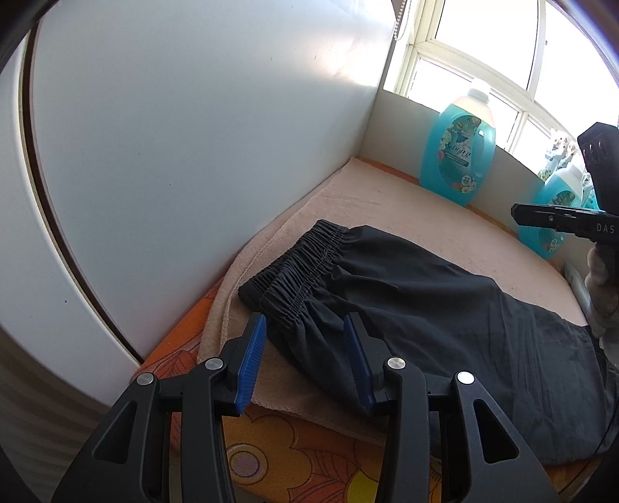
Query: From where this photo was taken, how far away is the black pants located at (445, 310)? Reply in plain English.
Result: The camera depth at the black pants located at (445, 310) is 17.2cm.
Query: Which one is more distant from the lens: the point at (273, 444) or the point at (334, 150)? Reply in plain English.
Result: Looking at the point at (273, 444) and the point at (334, 150), the one further back is the point at (334, 150).
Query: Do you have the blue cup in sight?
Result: nope
